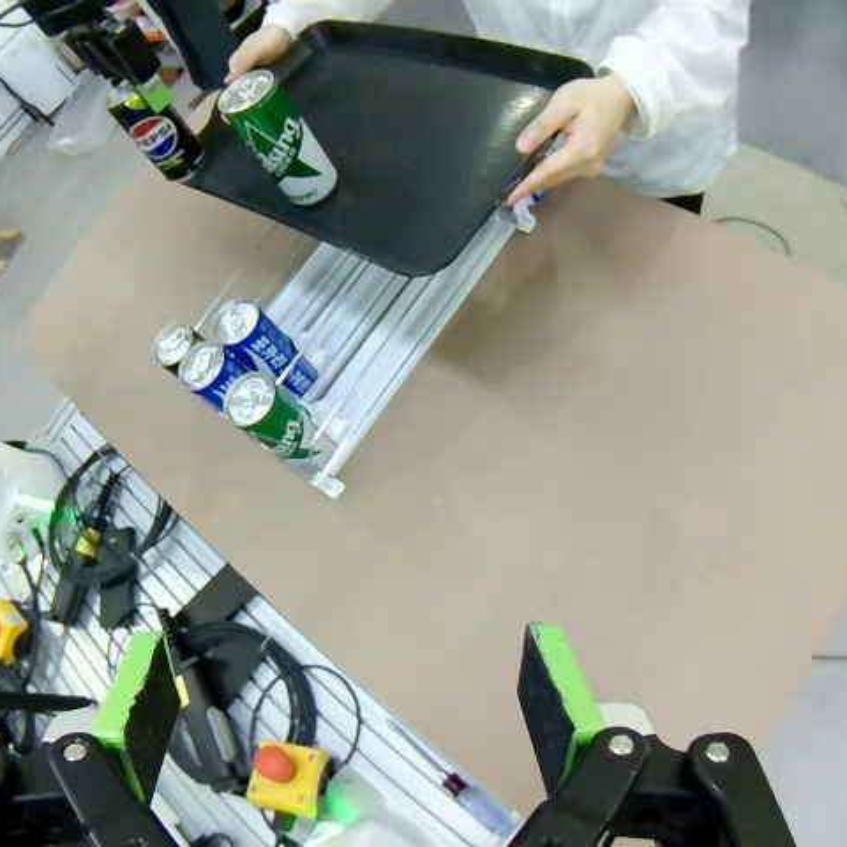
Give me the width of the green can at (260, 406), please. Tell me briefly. Side to side, the width of the green can at (260, 406) is about 4.7 cm.
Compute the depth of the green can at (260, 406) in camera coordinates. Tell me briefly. The range from the camera to the green can at (260, 406) is 54.7 cm.
